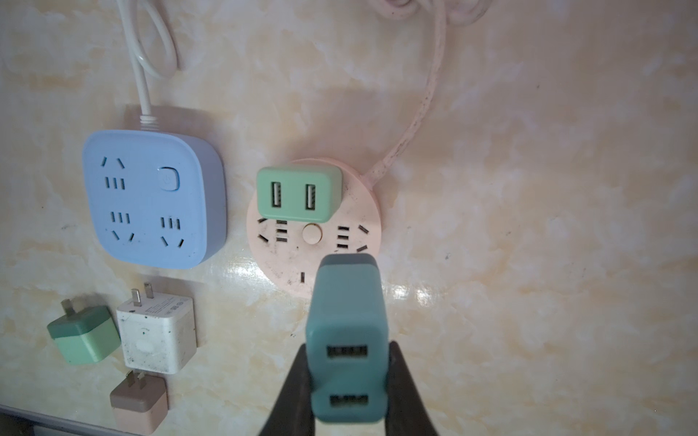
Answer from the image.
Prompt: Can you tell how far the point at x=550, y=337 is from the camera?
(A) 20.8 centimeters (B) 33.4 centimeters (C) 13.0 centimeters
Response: A

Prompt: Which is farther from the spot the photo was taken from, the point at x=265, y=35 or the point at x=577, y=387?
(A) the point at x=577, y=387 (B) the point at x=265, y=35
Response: A

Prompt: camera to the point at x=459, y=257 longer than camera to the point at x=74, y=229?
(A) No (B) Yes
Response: A

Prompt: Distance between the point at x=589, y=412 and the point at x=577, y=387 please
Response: 2.9 centimeters

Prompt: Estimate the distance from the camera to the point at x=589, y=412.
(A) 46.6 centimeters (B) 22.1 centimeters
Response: B

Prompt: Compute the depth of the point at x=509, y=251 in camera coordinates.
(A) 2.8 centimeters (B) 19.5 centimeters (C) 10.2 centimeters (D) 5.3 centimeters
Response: B

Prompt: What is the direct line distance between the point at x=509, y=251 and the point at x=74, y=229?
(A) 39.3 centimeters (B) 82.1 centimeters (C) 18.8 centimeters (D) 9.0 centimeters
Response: A

